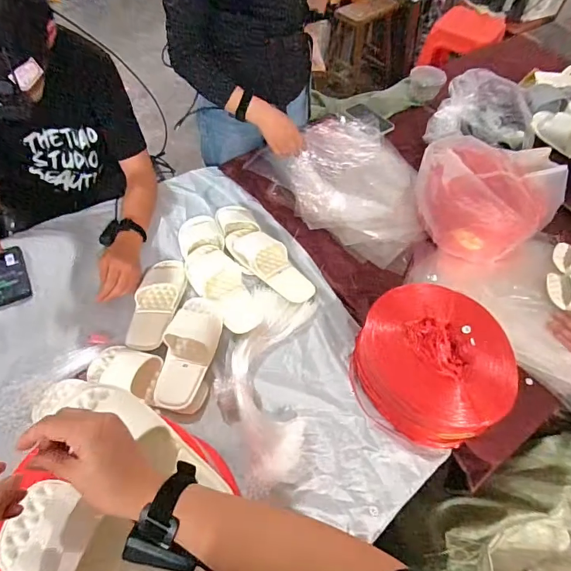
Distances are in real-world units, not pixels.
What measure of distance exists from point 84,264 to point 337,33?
6.703ft

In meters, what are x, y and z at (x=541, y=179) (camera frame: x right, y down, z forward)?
(0.603, -0.249, 0.967)

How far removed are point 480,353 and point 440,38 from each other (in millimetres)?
2025

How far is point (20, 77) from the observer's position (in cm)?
72.9

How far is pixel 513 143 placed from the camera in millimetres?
1150

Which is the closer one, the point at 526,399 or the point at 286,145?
the point at 526,399

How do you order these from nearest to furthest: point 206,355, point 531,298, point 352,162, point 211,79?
point 206,355
point 531,298
point 211,79
point 352,162

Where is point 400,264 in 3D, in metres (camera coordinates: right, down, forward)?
(0.276, -0.050, 0.984)

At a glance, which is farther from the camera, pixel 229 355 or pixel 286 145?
pixel 286 145

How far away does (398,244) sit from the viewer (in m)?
0.992

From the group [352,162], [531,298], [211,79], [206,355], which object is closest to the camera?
[206,355]

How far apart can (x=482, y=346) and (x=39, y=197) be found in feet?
3.791

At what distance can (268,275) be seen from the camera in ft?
3.083

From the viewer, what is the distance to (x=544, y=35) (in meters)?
1.799

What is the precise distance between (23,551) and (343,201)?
90.1 cm

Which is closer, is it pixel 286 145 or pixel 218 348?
pixel 218 348

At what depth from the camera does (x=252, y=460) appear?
2.316 feet

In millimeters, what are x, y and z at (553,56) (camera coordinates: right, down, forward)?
(1171, -1000, 1792)

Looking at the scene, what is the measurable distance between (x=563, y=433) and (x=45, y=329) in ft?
3.542

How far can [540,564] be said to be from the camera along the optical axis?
2.553ft

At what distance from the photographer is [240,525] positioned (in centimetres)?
34.9

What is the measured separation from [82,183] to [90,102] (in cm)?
22.1

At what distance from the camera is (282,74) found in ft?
3.503
